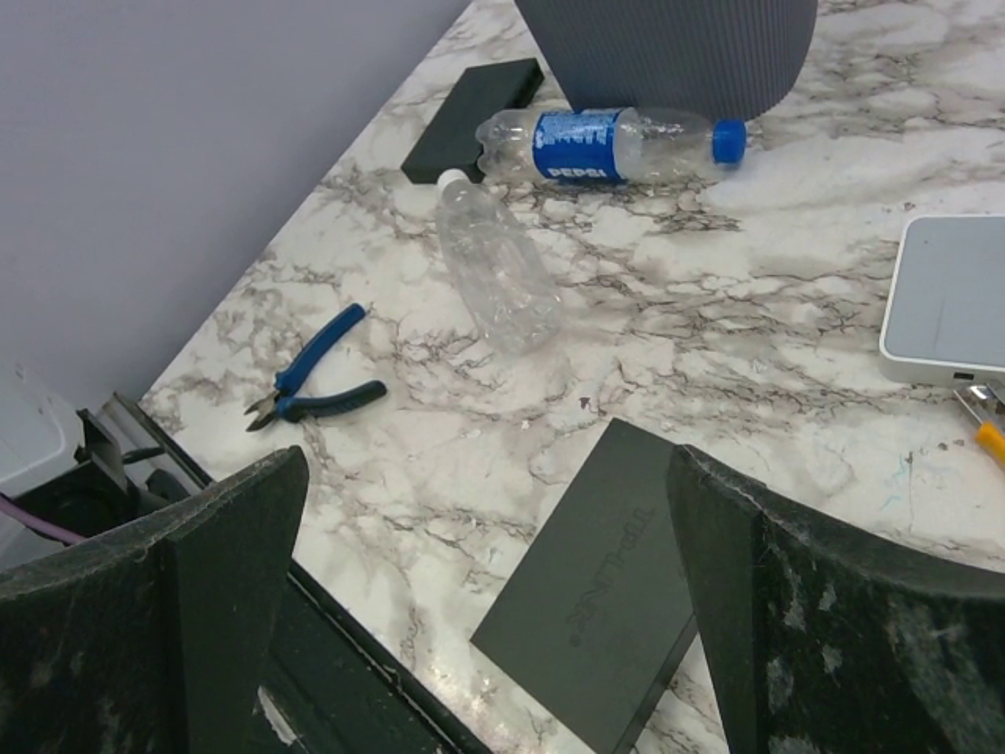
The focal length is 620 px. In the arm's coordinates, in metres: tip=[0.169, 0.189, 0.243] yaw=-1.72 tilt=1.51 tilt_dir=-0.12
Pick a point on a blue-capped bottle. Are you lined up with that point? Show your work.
Blue-capped bottle: at (644, 145)
Going straight down, the gripper lands at: (682, 646)
Offset right in the picture ≈ 0.039 m (measured in the arm's xy plane; from this camera angle, the point appears left of the landing spot)
Offset up in the picture ≈ 0.363 m
Picture right, in the arm's axes = (cos(yaw), sin(yaw)) = (cos(-1.72), sin(-1.72)) = (-0.149, -0.989)
Picture up, in the arm's axes = (-sin(yaw), cos(yaw)) = (0.989, -0.149)
Move = offset right × picture right + offset up × picture up = 0.039 × (-0.149, -0.989) + 0.363 × (0.989, -0.149) = (0.353, -0.093) m
New position = tip + move = (0.169, 0.189) + (0.353, -0.093) = (0.522, 0.096) m
Length of the move = √(0.353² + (-0.093)²) = 0.365 m
Lined up (within 0.02 m)? 0.365 ≥ 0.02, so no
